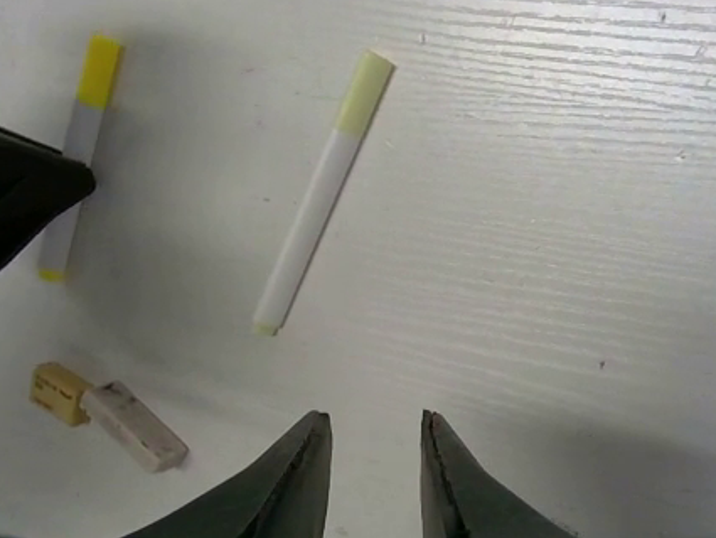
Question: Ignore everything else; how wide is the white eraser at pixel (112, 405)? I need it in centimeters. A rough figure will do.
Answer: About 2 cm.

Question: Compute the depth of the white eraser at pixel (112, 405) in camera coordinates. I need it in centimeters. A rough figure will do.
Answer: Maybe 32 cm.

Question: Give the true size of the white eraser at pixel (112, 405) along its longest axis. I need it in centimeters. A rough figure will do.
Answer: I make the white eraser at pixel (112, 405) about 6 cm.

